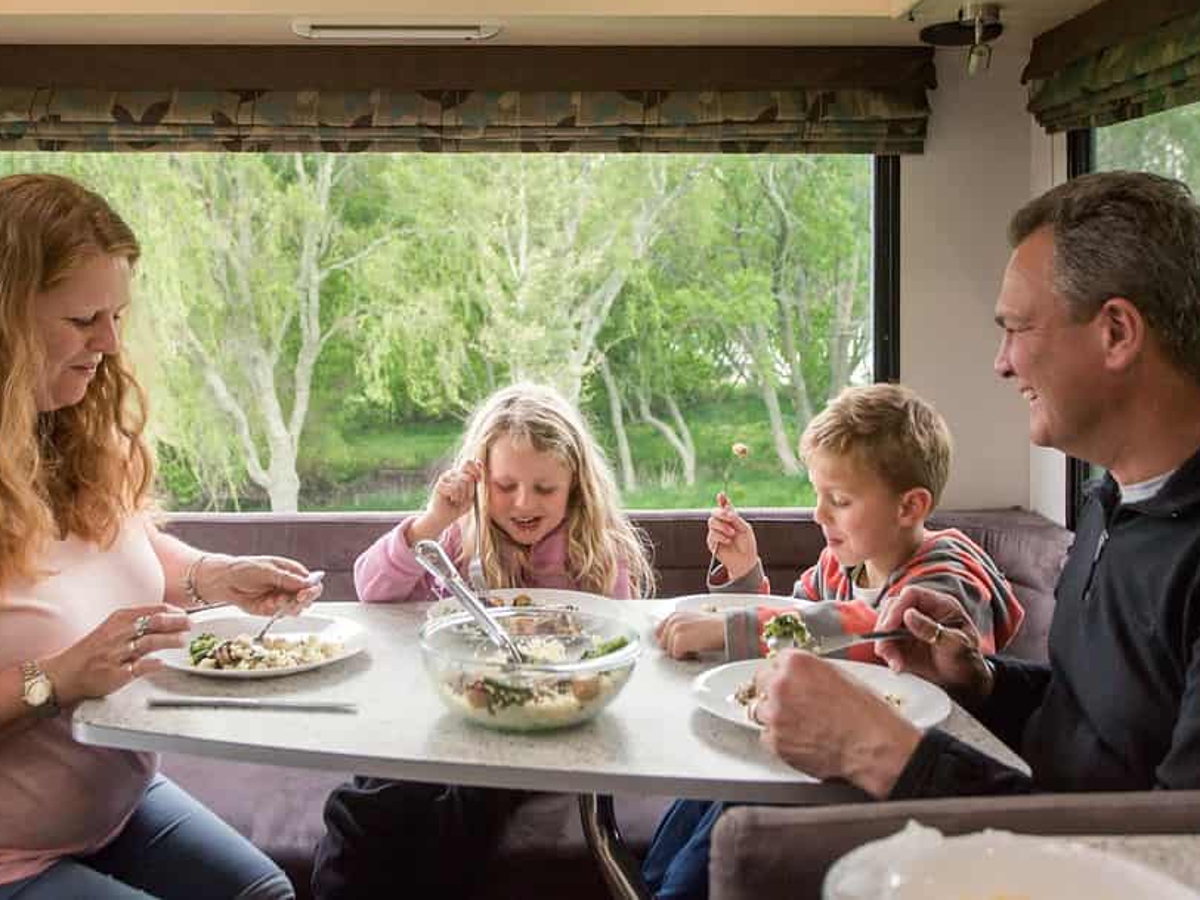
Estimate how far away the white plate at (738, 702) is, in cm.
161.5
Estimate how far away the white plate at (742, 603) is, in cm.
210.9
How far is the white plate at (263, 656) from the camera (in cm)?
197.7
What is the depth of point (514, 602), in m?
2.129
